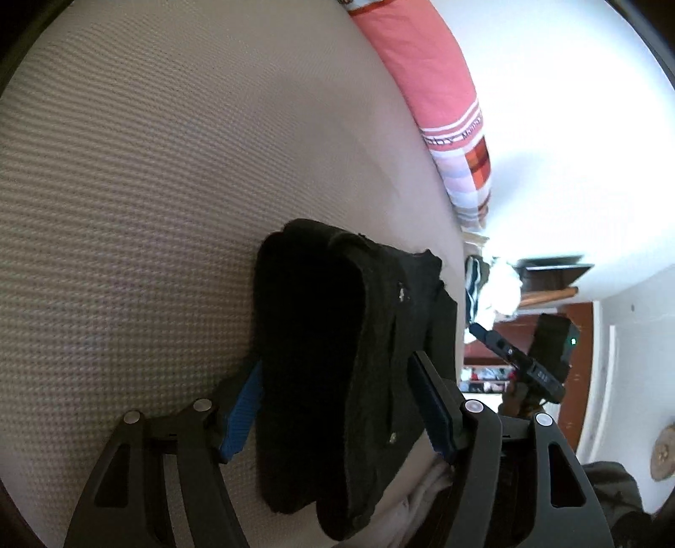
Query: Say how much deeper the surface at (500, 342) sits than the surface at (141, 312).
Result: roughly 19.5 cm
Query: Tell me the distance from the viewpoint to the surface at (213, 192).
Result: roughly 9.8 cm
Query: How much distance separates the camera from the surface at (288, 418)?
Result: roughly 11.8 cm
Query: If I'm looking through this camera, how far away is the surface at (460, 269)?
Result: roughly 81.8 cm
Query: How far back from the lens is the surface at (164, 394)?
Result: roughly 7.5 cm
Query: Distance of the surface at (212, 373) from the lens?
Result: roughly 9.5 cm
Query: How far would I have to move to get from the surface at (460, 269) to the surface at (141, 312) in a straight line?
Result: roughly 89.3 cm
